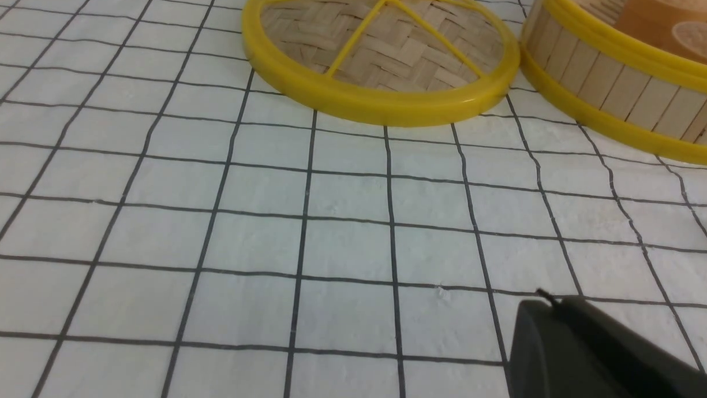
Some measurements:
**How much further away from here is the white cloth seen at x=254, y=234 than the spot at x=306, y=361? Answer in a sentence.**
Measured from the camera, the white cloth seen at x=254, y=234 sits behind the spot at x=306, y=361 by 4.7 cm.

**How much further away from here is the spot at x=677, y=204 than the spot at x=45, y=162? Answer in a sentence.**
Measured from the camera, the spot at x=677, y=204 sits behind the spot at x=45, y=162 by 4.5 cm.

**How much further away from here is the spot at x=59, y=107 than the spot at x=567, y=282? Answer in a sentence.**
Measured from the camera, the spot at x=59, y=107 sits behind the spot at x=567, y=282 by 4.8 cm.

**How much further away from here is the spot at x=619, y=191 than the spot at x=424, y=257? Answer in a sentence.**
Measured from the camera, the spot at x=619, y=191 sits behind the spot at x=424, y=257 by 6.2 cm.

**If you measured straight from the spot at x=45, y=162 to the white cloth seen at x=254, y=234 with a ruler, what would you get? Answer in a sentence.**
The 3D distance between the spot at x=45, y=162 and the white cloth seen at x=254, y=234 comes to 12.6 cm.

